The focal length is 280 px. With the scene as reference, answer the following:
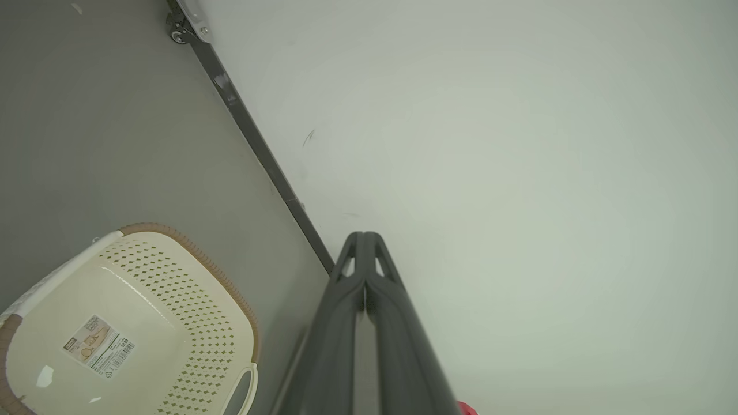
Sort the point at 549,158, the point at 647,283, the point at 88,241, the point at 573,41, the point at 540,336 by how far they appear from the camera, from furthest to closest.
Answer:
the point at 540,336
the point at 647,283
the point at 549,158
the point at 573,41
the point at 88,241

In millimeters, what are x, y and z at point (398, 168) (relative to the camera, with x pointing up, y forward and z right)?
(144, 779, 83)

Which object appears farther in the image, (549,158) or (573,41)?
(549,158)

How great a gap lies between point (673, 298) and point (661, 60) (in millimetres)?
767

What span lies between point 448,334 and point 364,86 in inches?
38.61

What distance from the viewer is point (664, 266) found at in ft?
2.618

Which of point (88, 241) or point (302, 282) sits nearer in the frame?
point (88, 241)

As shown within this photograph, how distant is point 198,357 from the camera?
0.486m

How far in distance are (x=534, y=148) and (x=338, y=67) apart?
20.63 inches

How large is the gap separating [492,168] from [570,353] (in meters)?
0.887

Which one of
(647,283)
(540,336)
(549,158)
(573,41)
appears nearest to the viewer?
(573,41)

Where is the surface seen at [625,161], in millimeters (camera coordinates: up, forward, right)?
(145, 665, 636)

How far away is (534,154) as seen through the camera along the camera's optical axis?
700mm

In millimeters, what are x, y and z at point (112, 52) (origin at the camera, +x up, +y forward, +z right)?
(309, 487, -473)

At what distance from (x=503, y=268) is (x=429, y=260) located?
237 millimetres

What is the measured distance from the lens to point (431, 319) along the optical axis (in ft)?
3.615

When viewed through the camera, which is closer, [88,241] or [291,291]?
[88,241]

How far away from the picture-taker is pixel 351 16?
60.1cm

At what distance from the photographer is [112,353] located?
1.311 feet

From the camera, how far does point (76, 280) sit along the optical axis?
374mm

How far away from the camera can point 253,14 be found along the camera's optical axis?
2.042ft

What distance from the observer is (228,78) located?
707mm

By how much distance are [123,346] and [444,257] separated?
812 millimetres
